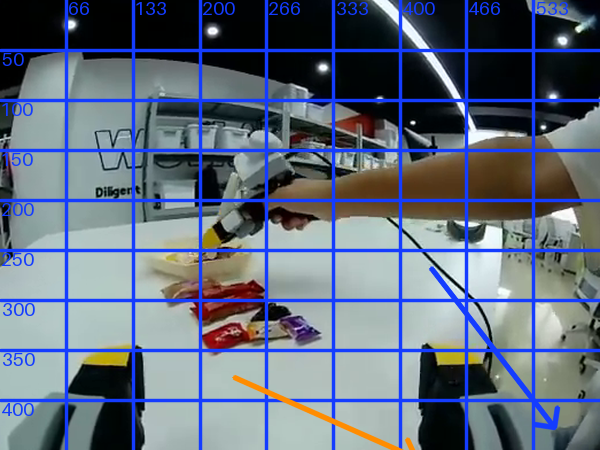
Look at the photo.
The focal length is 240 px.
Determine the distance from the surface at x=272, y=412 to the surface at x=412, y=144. ~7.4 feet
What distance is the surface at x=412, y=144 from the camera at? ~6.3 feet
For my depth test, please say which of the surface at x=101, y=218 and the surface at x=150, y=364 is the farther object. the surface at x=101, y=218
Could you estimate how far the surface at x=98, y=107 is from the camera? ~5.6 feet
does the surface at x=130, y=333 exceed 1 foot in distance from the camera no
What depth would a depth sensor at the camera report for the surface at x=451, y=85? ~8.4 feet
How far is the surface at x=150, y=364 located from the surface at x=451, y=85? ~13.1 feet
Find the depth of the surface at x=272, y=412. ~0.4 feet
